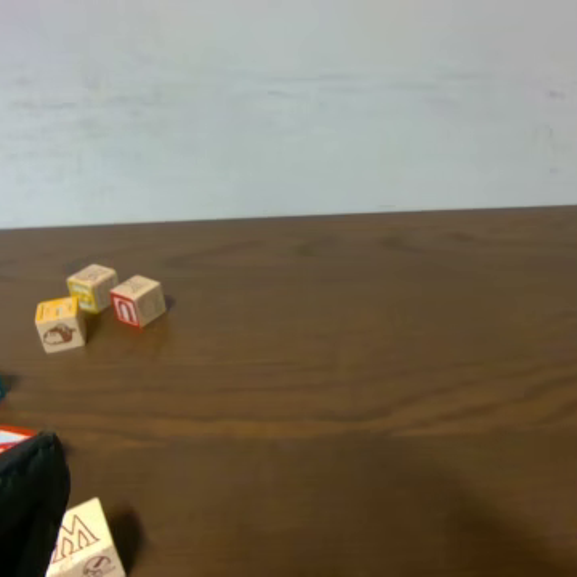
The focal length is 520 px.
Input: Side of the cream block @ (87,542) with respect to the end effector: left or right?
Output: Left
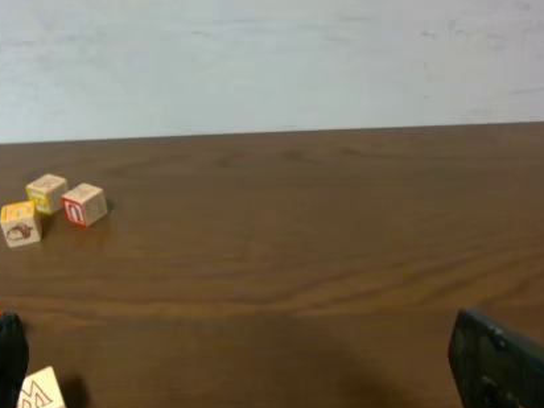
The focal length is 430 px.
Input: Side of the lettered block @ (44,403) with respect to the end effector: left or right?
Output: Left
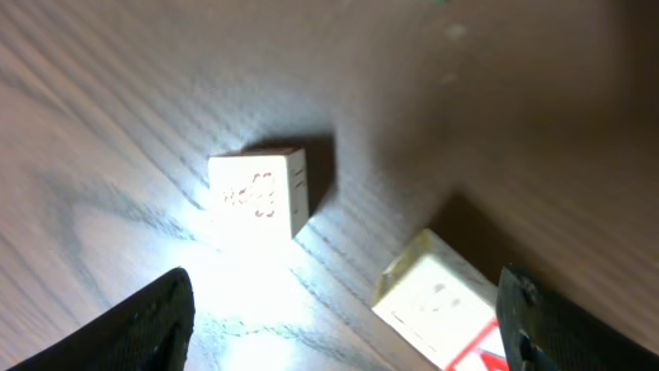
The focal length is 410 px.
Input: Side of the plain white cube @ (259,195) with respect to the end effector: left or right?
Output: Left
